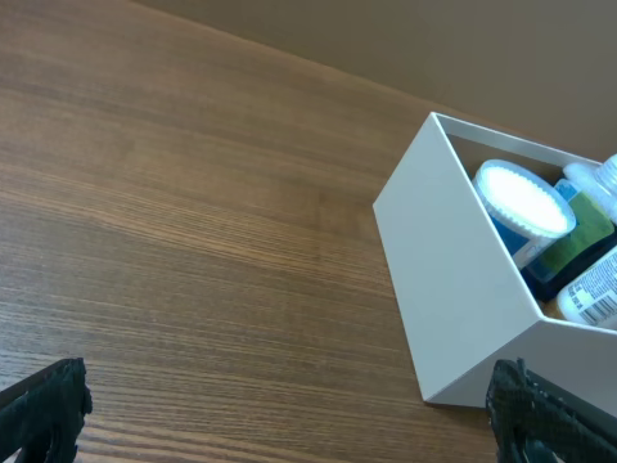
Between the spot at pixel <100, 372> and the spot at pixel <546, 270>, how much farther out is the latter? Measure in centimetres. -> The spot at pixel <546, 270> is farther by 15.4 cm.
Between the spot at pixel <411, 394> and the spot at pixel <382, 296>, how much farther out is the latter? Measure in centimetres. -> The spot at pixel <382, 296> is farther by 5.0 cm.
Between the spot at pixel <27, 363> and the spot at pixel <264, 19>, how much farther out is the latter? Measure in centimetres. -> The spot at pixel <264, 19> is farther by 33.9 cm.
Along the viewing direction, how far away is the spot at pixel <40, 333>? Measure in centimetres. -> Approximately 21.2 cm.
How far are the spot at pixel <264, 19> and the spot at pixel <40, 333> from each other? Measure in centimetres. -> 47.1 cm
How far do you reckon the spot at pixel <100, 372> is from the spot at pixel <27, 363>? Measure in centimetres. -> Just about 3.5 cm.
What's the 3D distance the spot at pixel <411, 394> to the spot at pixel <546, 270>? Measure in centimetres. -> Close to 18.2 cm.
